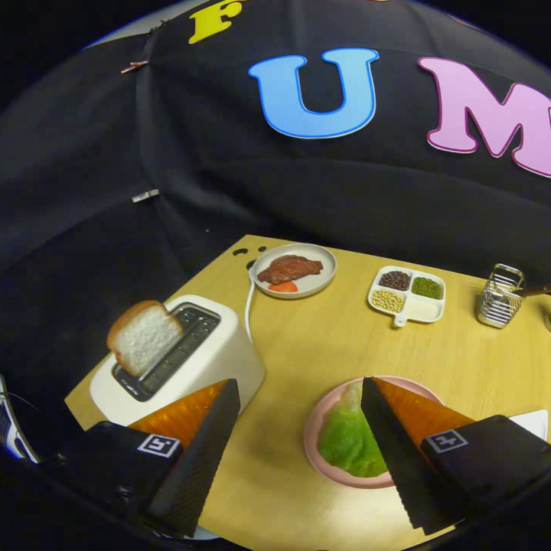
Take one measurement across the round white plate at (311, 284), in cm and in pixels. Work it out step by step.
Physical span ≈ 21.0 cm
Opposite edges: (249, 271), (335, 271)
Span in pixels = 335 - 249 = 86 px
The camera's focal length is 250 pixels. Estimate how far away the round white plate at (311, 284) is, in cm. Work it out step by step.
Depth = focal length × physical span / span in pixels = 250 × 21.0 / 86 = 61.0 cm
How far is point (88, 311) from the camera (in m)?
0.626
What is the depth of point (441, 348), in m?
0.387
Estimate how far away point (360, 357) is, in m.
0.399
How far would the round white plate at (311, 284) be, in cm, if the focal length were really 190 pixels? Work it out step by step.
Depth = focal length × physical span / span in pixels = 190 × 21.0 / 86 = 46.4 cm
